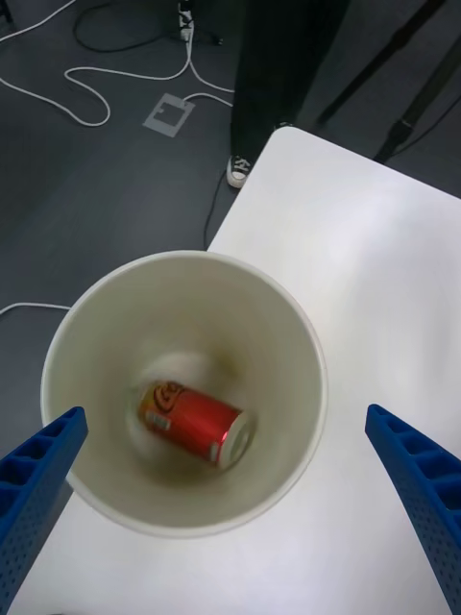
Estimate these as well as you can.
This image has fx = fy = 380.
What's the range from the camera to the can? (Unit: millimeters)
If something is missing from the image, reply "NOT_FOUND".
367 mm.
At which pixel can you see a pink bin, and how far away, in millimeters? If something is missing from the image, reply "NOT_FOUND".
NOT_FOUND
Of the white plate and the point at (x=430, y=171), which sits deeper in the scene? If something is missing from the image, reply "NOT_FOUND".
NOT_FOUND
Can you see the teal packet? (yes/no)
No.
Work out how far the point at (x=351, y=345) is from the camera's viewpoint. (Unit: millimeters)
557 mm.
Between the point at (x=199, y=141) and the point at (x=346, y=338), how far is it? (Unit: millimeters)
1333 mm.
